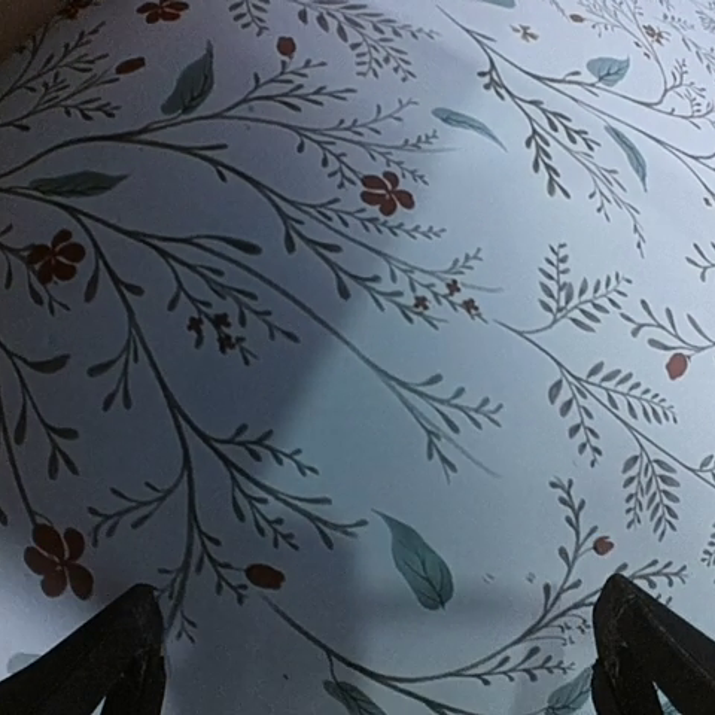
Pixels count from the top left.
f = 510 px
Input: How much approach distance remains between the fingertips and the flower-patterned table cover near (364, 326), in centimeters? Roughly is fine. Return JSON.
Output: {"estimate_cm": 5}
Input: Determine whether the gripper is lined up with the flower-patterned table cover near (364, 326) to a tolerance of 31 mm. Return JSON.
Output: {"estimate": false}
